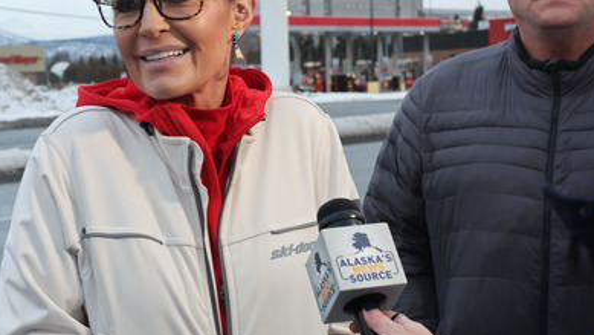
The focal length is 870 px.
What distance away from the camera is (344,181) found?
8.37ft

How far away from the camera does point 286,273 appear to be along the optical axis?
2244mm

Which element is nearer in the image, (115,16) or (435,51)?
(115,16)

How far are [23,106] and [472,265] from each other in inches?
1440

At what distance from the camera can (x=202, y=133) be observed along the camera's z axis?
2.38 m

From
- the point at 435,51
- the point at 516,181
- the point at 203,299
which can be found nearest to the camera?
the point at 203,299

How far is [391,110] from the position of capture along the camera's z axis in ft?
82.9

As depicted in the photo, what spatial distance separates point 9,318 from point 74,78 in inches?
2611

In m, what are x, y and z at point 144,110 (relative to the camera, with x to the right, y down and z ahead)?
(-0.41, -0.15, 2.32)

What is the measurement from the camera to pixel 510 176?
293 cm

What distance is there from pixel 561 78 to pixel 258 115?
1143mm

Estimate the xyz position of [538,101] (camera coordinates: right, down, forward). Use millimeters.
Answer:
(781, -216, 2997)

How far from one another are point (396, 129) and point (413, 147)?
0.44ft

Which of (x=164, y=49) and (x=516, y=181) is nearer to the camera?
(x=164, y=49)

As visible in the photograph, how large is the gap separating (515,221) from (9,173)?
9.74 m

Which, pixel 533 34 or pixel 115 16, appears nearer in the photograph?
pixel 115 16

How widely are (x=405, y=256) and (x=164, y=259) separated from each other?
1.29 m

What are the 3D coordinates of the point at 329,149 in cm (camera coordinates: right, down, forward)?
(9, -5, 253)

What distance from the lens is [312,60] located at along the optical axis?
72895mm

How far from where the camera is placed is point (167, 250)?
2165 mm

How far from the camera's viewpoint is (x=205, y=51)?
8.19ft

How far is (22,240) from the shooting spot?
2139 mm

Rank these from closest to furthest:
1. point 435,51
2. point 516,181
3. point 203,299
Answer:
1. point 203,299
2. point 516,181
3. point 435,51
